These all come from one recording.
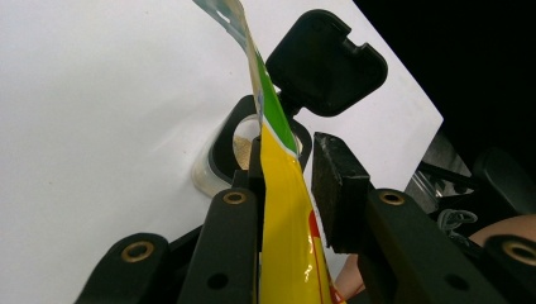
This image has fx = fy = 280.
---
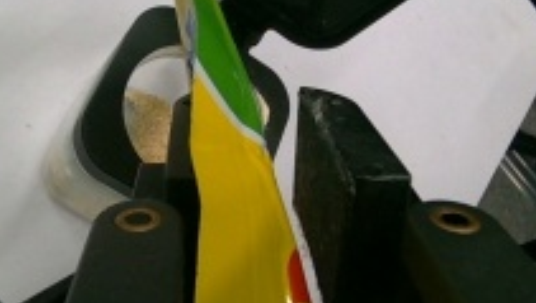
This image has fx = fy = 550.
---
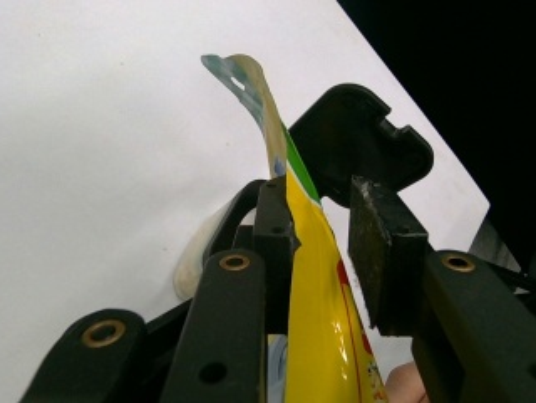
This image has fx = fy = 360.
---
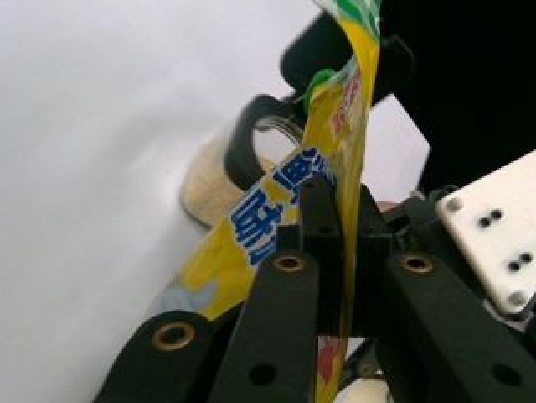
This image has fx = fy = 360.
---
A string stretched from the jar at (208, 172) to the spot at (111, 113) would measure 3.2 inches.
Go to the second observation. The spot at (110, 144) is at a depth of 7.4 inches.
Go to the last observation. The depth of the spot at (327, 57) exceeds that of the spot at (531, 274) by 3.4 inches.
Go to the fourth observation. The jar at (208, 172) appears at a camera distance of 10.4 inches.
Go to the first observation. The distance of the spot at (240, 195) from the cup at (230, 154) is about 5.0 inches.
